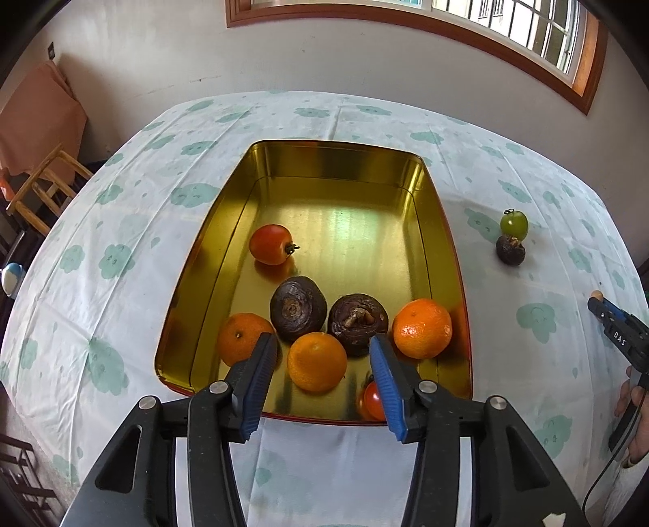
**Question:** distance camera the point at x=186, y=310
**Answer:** Judging by eye, the point at x=186, y=310 is 14.0 cm from the camera.

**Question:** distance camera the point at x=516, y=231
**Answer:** Judging by eye, the point at x=516, y=231 is 20.7 cm from the camera.

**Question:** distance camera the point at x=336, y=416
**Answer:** Judging by eye, the point at x=336, y=416 is 13.8 cm from the camera.

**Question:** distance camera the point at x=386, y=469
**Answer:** Judging by eye, the point at x=386, y=469 is 11.8 cm from the camera.

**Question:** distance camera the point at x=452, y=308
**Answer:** Judging by eye, the point at x=452, y=308 is 14.4 cm from the camera.

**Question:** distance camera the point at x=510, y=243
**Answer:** Judging by eye, the point at x=510, y=243 is 19.7 cm from the camera.

